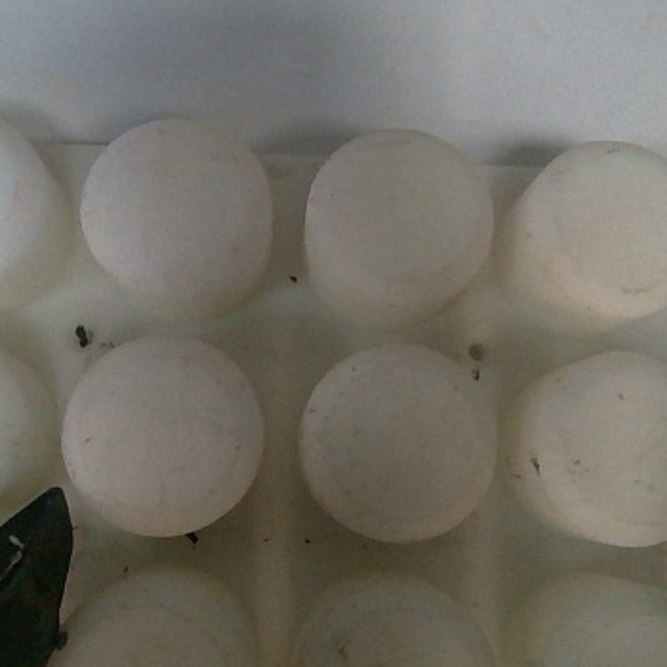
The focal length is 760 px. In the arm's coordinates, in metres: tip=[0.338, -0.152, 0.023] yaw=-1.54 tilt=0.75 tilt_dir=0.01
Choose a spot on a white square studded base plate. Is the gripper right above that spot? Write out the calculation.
White square studded base plate: pixel (281, 361)
Going straight down, the gripper lands at: (363, 520)
Gap right in the picture ≈ -0.011 m
Gap up in the picture ≈ 0.022 m
Picture right, in the arm's axes = (cos(yaw), sin(yaw)) = (cos(-1.54), sin(-1.54)) = (0.031, -1.000)
Picture up, in the arm's axes = (-sin(yaw), cos(yaw)) = (1.000, 0.031)
Move = gap right × picture right + gap up × picture up = -0.011 × (0.031, -1.000) + 0.022 × (1.000, 0.031) = (0.022, 0.012) m
Goal = tip + move = (0.338, -0.152) + (0.022, 0.012) = (0.360, -0.140) m
Distance to move = √(0.022² + 0.012²) = 0.025 m
Lined up (within 0.02 m)? 0.025 ≥ 0.02, so no
